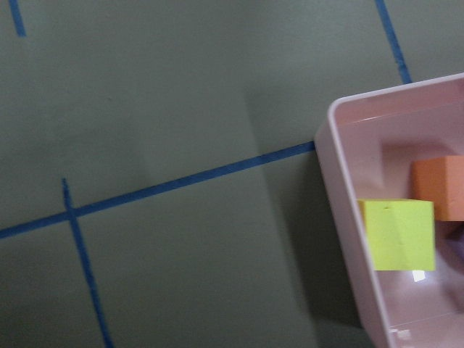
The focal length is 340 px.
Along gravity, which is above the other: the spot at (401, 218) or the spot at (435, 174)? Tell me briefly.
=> The spot at (401, 218) is higher.
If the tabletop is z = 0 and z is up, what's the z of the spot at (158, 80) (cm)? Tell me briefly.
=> It's 0.0 centimetres up.
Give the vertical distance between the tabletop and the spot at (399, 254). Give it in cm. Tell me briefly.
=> It's 6.2 centimetres up.
